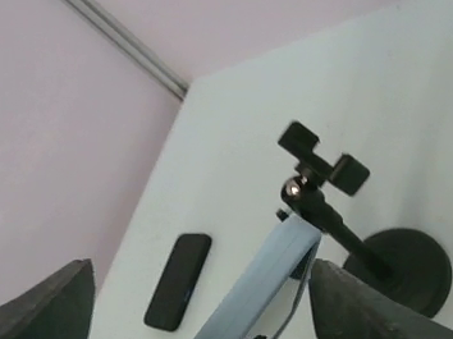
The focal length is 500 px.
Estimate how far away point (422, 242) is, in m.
0.482
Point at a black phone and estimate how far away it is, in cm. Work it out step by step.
Pixel: (183, 266)
Opposite edges: (159, 328), (196, 233)
Span in pixels = sqrt((196 - 159)^2 + (328 - 233)^2) = 102 px
Physical span: about 15.1 cm
Depth = focal length * physical span / span in pixels = 500 * 15.1 / 102 = 74.0 cm
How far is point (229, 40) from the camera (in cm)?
91.0
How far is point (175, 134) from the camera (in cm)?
98.5
